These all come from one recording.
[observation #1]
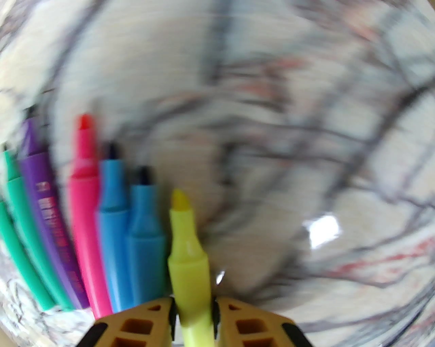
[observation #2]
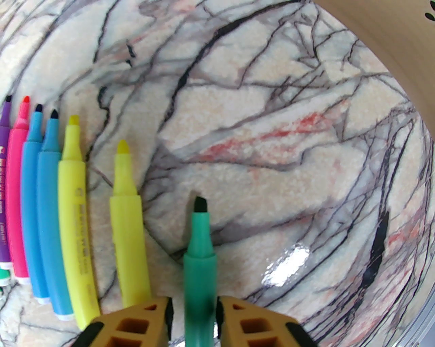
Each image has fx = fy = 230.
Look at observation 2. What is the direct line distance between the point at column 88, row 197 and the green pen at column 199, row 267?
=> Around 6.7cm.
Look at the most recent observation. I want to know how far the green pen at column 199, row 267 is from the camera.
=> Around 9.2cm.
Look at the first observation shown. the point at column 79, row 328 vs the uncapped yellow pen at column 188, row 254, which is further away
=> The point at column 79, row 328.
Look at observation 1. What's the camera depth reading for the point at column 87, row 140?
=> Around 8.5cm.
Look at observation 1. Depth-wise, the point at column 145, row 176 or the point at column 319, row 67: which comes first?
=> The point at column 319, row 67.
